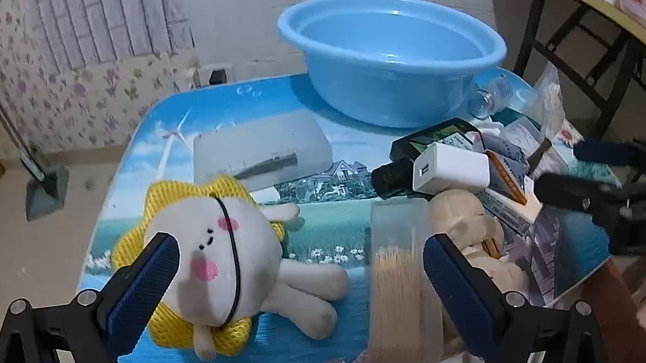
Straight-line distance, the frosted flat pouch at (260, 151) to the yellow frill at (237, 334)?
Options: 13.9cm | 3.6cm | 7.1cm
13.9cm
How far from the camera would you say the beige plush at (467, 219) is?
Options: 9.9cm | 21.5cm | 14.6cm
14.6cm
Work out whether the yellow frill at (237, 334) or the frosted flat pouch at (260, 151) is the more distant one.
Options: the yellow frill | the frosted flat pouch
the frosted flat pouch
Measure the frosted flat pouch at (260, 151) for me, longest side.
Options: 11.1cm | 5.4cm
11.1cm
